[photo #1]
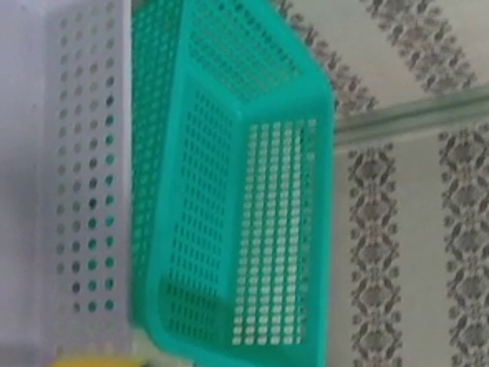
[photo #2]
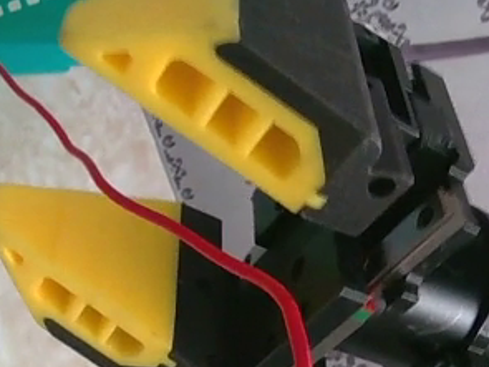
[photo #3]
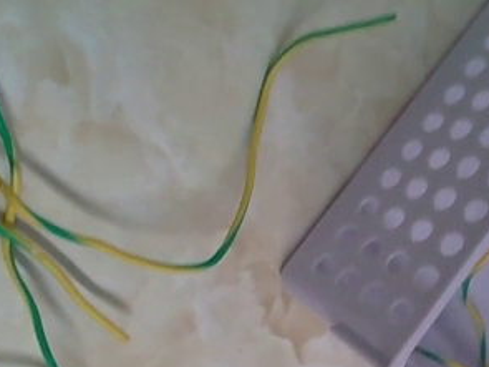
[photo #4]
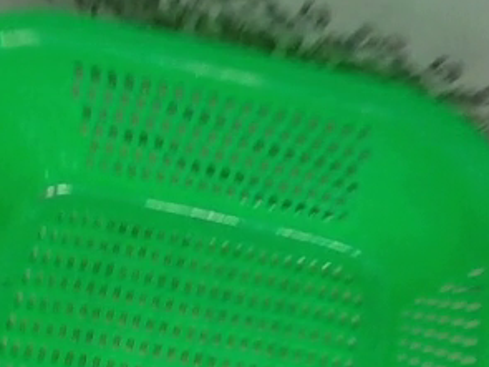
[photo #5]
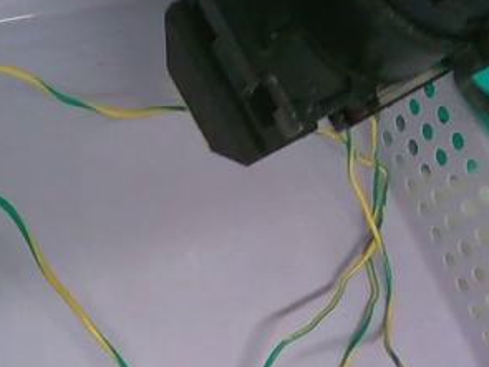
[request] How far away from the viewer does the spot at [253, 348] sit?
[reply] Roughly 0.305 m
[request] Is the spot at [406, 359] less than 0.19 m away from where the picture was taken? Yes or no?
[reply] No
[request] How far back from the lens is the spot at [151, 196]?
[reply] Roughly 0.331 m
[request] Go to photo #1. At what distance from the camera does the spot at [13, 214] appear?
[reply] Roughly 0.479 m
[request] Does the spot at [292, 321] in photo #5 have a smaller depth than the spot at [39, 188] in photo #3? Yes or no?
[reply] No
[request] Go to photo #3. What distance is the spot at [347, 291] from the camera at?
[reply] Roughly 0.234 m
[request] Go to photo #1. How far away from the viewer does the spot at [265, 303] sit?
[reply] Roughly 0.660 m
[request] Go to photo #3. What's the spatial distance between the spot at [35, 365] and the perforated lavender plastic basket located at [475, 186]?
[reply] Roughly 0.164 m
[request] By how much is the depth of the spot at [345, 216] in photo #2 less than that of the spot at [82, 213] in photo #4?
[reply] 0.198 m
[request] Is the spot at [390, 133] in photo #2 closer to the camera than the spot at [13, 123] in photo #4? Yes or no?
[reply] Yes
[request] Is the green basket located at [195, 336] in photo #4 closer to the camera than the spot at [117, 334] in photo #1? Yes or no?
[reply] Yes
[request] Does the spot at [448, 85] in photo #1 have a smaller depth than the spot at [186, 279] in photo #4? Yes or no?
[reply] No
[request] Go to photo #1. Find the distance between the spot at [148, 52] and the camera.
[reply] Roughly 0.561 m
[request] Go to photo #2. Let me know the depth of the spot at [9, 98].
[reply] Roughly 0.488 m
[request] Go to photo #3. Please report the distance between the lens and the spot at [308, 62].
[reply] Roughly 0.252 m
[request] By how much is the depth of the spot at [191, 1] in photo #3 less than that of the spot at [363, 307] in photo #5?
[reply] 0.104 m
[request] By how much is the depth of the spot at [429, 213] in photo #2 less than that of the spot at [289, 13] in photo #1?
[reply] 0.555 m
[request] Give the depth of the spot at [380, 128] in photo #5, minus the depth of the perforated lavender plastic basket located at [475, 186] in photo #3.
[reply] 0.138 m
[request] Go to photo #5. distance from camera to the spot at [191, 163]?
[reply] Roughly 0.343 m
